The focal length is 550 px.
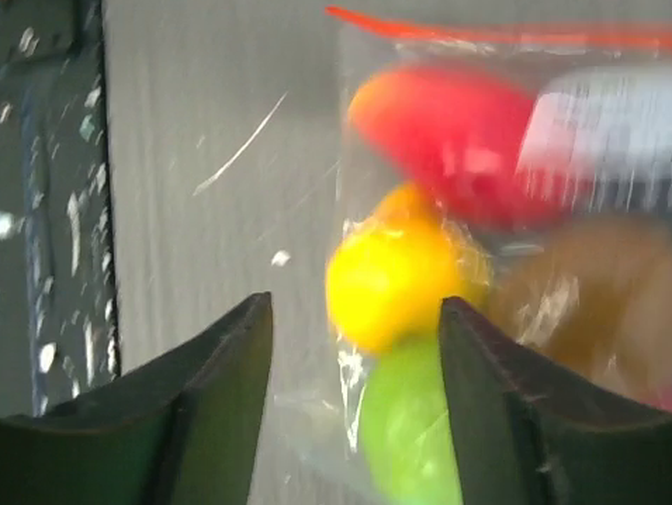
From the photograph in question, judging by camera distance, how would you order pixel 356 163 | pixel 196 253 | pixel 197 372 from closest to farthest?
pixel 197 372 < pixel 356 163 < pixel 196 253

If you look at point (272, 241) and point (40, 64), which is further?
point (40, 64)

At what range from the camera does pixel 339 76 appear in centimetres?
31.8

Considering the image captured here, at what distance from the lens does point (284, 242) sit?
0.322 meters

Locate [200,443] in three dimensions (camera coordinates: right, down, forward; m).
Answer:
(-0.020, 0.029, 0.084)

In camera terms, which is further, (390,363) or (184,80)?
(184,80)

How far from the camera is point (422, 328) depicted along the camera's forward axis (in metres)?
0.217

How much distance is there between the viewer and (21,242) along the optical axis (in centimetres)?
38.8

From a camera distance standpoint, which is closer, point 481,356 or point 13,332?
point 481,356

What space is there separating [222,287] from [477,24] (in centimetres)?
20.8

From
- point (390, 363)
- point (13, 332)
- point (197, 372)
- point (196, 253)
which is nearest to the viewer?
point (197, 372)

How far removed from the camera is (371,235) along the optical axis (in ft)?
0.731

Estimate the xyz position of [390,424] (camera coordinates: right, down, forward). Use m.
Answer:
(0.020, 0.063, 0.205)

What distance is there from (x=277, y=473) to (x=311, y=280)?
0.360 ft

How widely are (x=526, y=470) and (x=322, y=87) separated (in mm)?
283

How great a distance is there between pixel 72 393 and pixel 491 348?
1.107ft

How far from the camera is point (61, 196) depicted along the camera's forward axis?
381 millimetres

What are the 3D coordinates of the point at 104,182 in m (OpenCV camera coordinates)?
(-0.154, -0.047, 0.373)

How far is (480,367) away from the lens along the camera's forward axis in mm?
97

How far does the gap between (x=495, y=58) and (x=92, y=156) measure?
0.266m

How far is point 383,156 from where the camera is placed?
0.306 meters

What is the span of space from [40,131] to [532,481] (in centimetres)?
41.3

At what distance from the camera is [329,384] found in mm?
306
